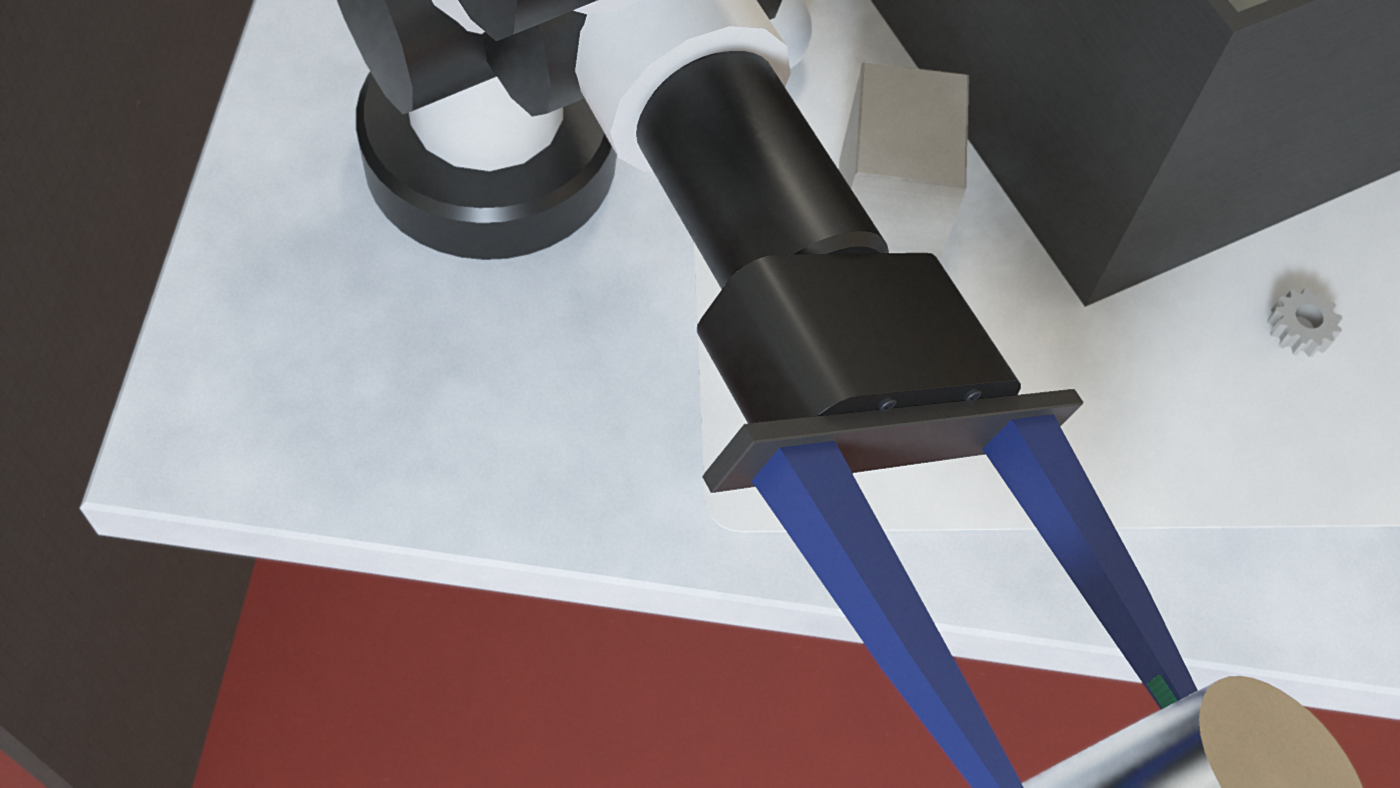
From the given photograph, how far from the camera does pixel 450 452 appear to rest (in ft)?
1.982

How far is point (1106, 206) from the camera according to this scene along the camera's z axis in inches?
23.94

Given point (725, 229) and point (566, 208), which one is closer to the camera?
point (725, 229)

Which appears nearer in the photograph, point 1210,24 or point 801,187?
point 801,187

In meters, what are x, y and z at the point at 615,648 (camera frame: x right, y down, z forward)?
(-0.071, 0.213, 1.318)

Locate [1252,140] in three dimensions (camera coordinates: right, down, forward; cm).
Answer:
(20.5, -9.4, 58.5)

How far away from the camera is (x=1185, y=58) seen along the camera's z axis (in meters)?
0.529

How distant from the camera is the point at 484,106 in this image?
58.8cm

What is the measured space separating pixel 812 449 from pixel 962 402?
0.195 feet

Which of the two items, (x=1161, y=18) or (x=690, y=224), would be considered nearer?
(x=690, y=224)

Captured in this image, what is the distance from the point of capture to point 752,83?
1.527ft

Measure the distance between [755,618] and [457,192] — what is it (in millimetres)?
202

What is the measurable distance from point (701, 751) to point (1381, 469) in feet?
2.481

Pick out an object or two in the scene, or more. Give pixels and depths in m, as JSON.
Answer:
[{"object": "block", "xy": [908, 153], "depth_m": 0.601}]

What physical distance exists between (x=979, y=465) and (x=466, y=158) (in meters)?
0.234

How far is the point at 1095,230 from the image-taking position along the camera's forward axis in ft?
2.040

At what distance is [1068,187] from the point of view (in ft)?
2.060

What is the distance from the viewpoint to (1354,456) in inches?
24.68
